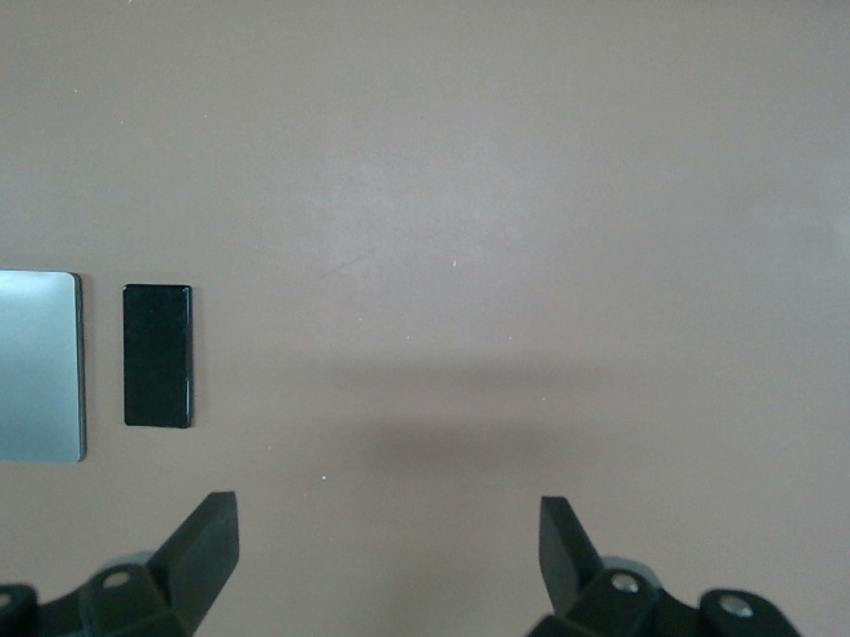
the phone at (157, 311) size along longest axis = 15.4cm
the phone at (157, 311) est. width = 7.4cm
